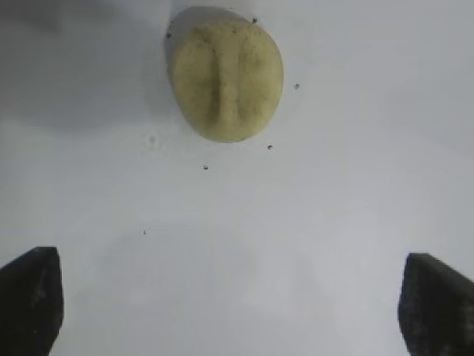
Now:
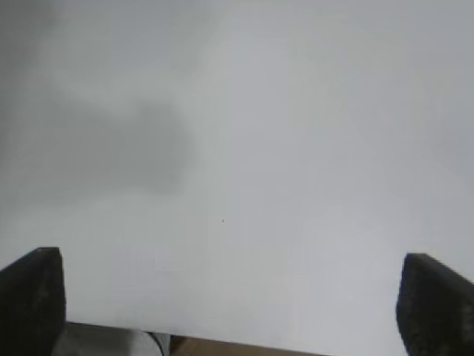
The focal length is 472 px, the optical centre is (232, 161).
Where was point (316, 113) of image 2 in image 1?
[367, 345]
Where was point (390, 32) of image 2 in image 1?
[462, 248]
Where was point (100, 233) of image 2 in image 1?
out of view
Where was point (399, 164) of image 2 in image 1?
out of view
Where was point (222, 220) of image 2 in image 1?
out of view
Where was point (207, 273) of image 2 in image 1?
out of view
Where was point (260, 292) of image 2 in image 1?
out of view
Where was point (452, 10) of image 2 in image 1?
out of view
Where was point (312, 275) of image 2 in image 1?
out of view
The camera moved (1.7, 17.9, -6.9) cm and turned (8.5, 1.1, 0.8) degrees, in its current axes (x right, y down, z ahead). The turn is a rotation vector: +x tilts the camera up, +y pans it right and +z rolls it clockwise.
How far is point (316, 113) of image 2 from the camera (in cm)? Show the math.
Same point in image 1: (367, 345)
Lens distortion: small
Without the rotation = (367, 345) rotated by (-8.5, -1.1, -0.8) degrees = (370, 428)
Disparity in y = 428 - 113 = 315 px
Pixels from centre = 428 - 161 = 267 px
Depth = (focal length · move down - pixels from centre · move ahead) / disparity = (472 · 17.9 - 267 · (-6.9)) / 315 = (8448.8 - (-1842.3)) / 315 = 10291.1 / 315 = 32.7 cm
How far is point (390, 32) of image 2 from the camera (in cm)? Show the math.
Same point in image 1: (462, 248)
Lens distortion: small
Without the rotation = (462, 248) rotated by (-8.5, -1.1, -0.8) degrees = (461, 318)
Disparity in y = 318 - 32 = 286 px
Pixels from centre = 318 - 161 = 157 px
Depth = (focal length · move down - pixels from centre · move ahead) / disparity = (472 · 17.9 - 157 · (-6.9)) / 286 = (8448.8 - (-1083.3)) / 286 = 9532.1 / 286 = 33.3 cm
